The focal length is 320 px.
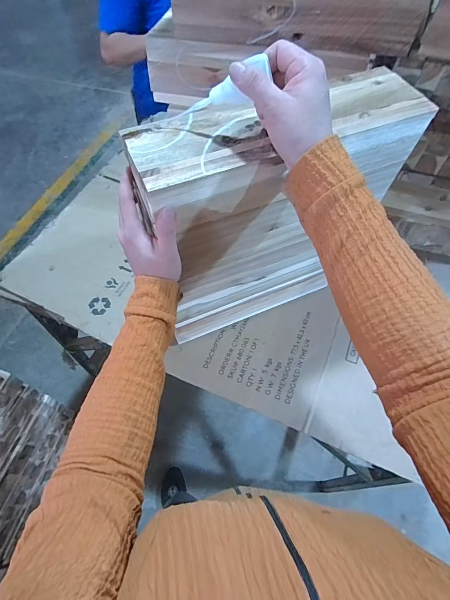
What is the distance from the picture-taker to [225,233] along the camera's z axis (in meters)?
0.41

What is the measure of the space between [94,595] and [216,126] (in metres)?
0.41

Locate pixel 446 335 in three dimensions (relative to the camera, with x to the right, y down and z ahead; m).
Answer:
(0.176, 0.028, 0.264)

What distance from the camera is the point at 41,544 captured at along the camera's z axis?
8.95 inches

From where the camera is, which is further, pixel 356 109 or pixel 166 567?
pixel 356 109

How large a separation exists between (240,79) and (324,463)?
1339 mm

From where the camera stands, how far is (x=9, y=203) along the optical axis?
81.49 inches

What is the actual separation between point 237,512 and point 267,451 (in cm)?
112.3

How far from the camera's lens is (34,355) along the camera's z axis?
151.7cm

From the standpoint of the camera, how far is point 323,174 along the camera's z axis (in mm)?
282

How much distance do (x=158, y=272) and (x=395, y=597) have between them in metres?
0.32

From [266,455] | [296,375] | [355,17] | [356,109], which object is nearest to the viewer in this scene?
[356,109]

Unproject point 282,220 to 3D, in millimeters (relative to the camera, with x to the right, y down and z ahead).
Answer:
(76, -106, 431)

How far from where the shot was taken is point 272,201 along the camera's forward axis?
385mm

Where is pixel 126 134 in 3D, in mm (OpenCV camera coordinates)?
(-105, -175, 335)

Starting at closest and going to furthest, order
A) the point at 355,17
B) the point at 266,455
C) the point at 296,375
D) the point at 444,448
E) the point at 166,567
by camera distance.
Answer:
the point at 166,567 < the point at 444,448 < the point at 355,17 < the point at 296,375 < the point at 266,455

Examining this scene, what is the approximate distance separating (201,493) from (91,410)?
106.8 cm

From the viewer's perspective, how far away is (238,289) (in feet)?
1.81

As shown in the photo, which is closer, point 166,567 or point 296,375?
point 166,567

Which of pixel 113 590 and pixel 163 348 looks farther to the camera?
pixel 163 348

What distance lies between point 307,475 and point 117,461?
3.811 ft

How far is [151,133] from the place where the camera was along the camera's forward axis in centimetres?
33.7

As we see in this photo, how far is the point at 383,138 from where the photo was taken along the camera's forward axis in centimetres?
38.1
